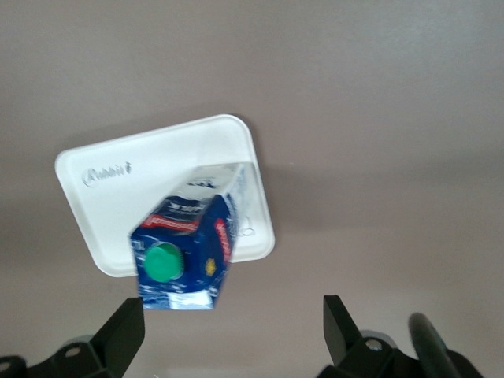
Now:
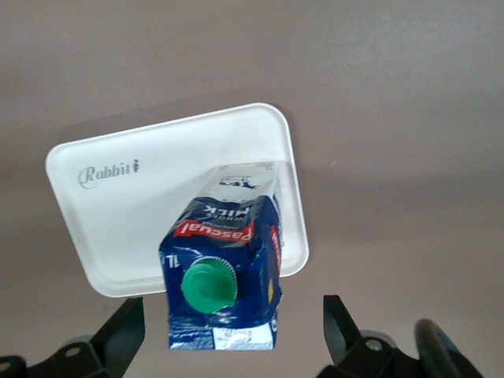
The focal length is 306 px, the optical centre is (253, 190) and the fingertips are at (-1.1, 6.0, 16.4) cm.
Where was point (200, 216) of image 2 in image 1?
[165, 212]
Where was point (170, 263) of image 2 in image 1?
[137, 247]
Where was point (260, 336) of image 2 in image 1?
[202, 299]
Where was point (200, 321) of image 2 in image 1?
[158, 288]
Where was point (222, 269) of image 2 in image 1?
[172, 251]
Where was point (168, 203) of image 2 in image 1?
[155, 198]
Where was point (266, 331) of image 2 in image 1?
[205, 296]
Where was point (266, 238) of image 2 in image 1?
[207, 228]
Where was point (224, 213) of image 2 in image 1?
[185, 208]
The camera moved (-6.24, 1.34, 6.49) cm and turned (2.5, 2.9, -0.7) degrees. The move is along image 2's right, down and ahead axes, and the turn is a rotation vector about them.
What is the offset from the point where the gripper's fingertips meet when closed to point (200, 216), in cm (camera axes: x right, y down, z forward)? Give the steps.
Match in image 1: (165, 212)
Lens distortion: small
With the camera's turn undone = (165, 212) rotated by (-2.5, -2.9, 0.7) degrees = (147, 225)
Disparity in x = 147 - 200 = -53 px
Pixels from centre = 147 - 253 = -106 px
Depth = (focal length * move right - pixels from centre * move ahead) / disparity = (306 * (-6.24) - (-106) * 6.49) / (-53) = (-1909.44 - (-687.94)) / (-53) = -1221.5 / (-53) = 23.0 cm
Right of the camera = (x - centre x) * depth / focal length = (200 - 253) * 23.0 / 306 = -4.0 cm
Down from the camera = (y - centre y) * depth / focal length = (216 - 190) * 23.0 / 306 = 2.0 cm
Offset = (right, down, depth) - fingertips = (-4.0, 2.0, 23.0) - (-1.1, 6.0, 16.4) = (-2.9, -4.0, 6.6) cm
Between the fingers? no
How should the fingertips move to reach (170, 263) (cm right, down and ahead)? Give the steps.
Match in image 1: (137, 247)
Lens distortion: small
With the camera's turn undone = (137, 247) rotated by (-2.5, -2.9, 0.7) degrees = (117, 261)
Disparity in x = 117 - 170 = -53 px
Pixels from centre = 117 - 253 = -136 px
Depth = (focal length * move right - pixels from centre * move ahead) / disparity = (306 * (-6.24) - (-136) * 6.49) / (-53) = (-1909.44 - (-882.64)) / (-53) = -1026.8 / (-53) = 19.4 cm
Right of the camera = (x - centre x) * depth / focal length = (170 - 253) * 19.4 / 306 = -5.3 cm
Down from the camera = (y - centre y) * depth / focal length = (263 - 190) * 19.4 / 306 = 4.6 cm
Offset = (right, down, depth) - fingertips = (-5.3, 4.6, 19.4) - (-1.1, 6.0, 16.4) = (-4.2, -1.4, 3.0) cm
Between the fingers? no
